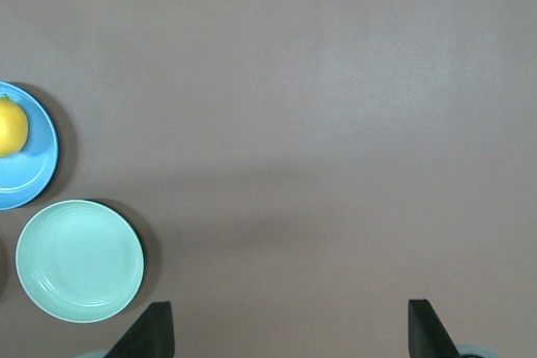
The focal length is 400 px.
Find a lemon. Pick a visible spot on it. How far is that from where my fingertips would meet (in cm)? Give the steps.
Where the fingertips would meet: pixel (291, 305), depth ≈ 16.4 cm
Lemon: pixel (3, 126), depth ≈ 56.7 cm
Forward = object depth − fingertip depth = 56.7 − 16.4 = 40.3 cm
Right of the fingertips ≈ -43.9 cm
Down from the fingertips ≈ -10.7 cm
Total distance = √(forward² + right² + down²) = √(40.3² + (-43.9)² + (-10.7)²) = 60.5 cm
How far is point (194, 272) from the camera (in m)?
0.64
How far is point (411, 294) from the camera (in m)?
0.65
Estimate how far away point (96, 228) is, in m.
0.62
